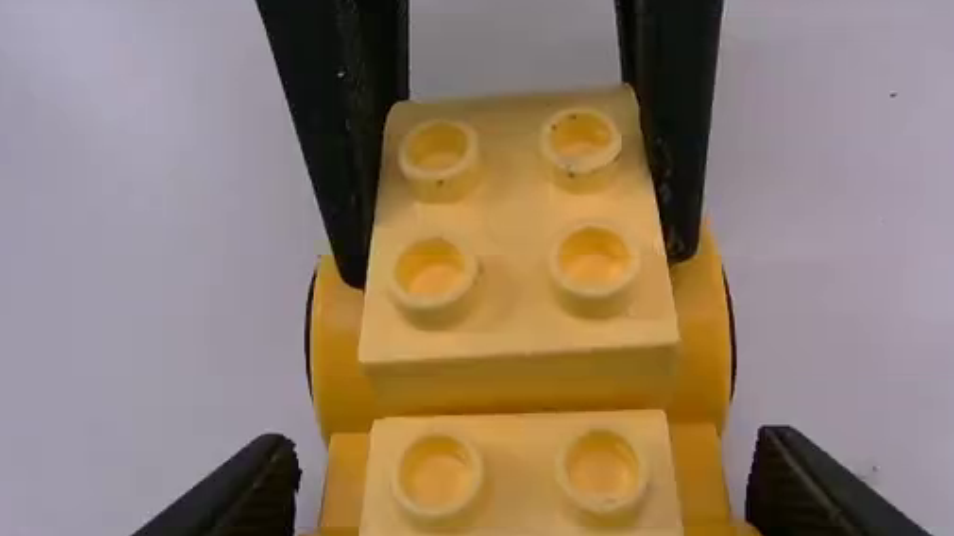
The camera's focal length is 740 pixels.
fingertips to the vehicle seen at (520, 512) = 1.1 inches
